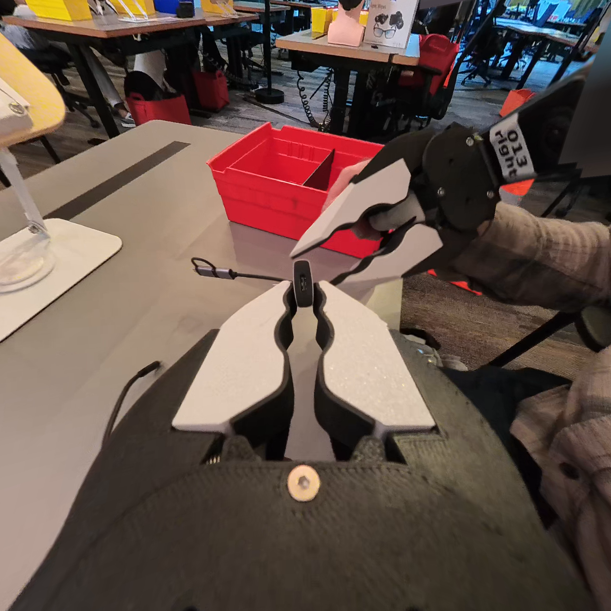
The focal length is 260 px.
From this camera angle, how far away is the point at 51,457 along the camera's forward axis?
0.232 m

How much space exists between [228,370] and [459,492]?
62 mm

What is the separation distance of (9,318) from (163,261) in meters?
0.184

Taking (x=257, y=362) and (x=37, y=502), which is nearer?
(x=257, y=362)

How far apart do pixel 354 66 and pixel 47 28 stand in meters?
1.922

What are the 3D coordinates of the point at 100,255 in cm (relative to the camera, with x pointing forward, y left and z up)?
(39.0, 31.2, 7.6)

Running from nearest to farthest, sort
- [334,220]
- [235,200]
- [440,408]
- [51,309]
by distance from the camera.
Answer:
1. [440,408]
2. [334,220]
3. [51,309]
4. [235,200]

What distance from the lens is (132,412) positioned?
0.065 meters

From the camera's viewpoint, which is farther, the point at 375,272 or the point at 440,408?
the point at 375,272

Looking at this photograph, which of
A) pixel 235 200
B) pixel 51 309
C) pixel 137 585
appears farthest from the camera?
pixel 235 200

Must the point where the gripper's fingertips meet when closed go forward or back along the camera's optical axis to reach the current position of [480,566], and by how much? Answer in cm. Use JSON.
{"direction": "back", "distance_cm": 10.3}

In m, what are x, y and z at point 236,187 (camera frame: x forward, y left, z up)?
(0.399, 0.107, 0.183)

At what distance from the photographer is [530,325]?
4.115 ft

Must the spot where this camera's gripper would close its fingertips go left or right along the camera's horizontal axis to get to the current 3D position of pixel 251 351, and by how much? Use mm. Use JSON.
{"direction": "left", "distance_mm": 18}

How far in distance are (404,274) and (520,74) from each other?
7487 millimetres

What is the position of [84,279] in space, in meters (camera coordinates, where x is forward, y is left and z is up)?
(0.363, 0.313, 0.037)

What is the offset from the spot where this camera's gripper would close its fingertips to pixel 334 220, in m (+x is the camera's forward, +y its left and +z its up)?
(0.029, -0.019, 0.046)

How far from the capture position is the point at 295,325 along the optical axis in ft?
1.107

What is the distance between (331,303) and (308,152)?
19.94 inches

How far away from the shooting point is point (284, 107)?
3.184m

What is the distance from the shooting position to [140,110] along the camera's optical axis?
2.212 m

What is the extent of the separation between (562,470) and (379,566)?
0.948 ft

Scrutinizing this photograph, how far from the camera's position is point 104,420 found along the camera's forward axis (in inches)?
9.98

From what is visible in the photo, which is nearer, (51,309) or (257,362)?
(257,362)

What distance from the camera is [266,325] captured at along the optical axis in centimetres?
9.5

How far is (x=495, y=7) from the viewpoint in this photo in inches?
61.40

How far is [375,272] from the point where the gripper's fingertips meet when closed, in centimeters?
6.3
